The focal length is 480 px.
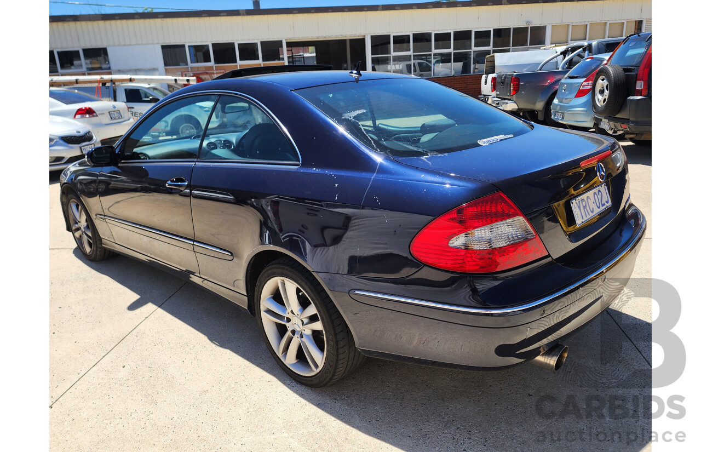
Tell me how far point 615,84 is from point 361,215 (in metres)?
5.75

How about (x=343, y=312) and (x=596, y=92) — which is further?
(x=596, y=92)

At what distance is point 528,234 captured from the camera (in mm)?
1798

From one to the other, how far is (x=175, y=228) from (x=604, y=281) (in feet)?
7.86

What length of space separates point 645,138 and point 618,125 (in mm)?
394

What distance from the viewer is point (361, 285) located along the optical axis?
1991mm

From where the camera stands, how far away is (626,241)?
7.31 ft

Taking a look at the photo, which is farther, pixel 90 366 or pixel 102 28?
pixel 102 28

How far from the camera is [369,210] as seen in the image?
1924 millimetres

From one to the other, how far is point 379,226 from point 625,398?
145cm

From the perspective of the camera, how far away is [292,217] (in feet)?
7.19

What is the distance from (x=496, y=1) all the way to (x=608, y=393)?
20279mm

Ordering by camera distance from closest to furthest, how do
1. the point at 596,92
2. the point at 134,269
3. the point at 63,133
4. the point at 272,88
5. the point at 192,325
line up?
the point at 272,88
the point at 192,325
the point at 134,269
the point at 596,92
the point at 63,133

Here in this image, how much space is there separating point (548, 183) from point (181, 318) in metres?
2.55

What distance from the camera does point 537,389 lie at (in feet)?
7.62

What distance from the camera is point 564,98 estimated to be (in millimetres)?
7910

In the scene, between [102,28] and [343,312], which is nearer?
[343,312]

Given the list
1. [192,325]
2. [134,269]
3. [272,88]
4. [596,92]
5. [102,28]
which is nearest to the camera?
[272,88]

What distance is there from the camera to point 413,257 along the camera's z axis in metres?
1.84

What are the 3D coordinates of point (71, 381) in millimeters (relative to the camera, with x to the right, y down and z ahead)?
(-1575, 875, 2701)

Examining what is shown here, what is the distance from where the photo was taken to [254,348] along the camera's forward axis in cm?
287

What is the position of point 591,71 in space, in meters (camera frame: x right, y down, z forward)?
(3.83, -2.46, 7.62)

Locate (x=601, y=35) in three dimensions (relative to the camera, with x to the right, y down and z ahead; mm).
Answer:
(10666, -8072, 20328)
